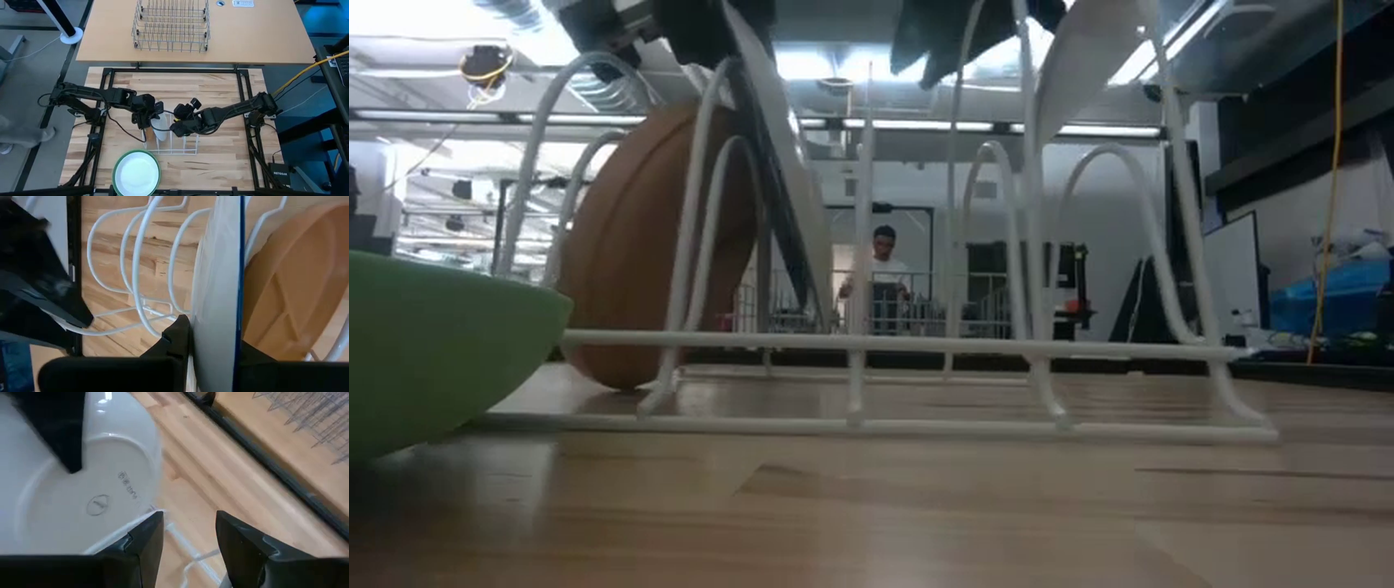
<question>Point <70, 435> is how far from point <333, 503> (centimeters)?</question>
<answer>57.3 centimeters.</answer>
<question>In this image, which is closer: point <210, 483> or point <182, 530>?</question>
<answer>Point <182, 530>.</answer>
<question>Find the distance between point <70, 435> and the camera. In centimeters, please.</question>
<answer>12.1 centimeters.</answer>
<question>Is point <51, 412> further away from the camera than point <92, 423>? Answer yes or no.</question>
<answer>No.</answer>
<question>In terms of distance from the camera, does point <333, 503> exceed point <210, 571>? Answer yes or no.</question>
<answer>Yes.</answer>
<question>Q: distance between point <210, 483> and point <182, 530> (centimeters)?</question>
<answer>12.7 centimeters.</answer>
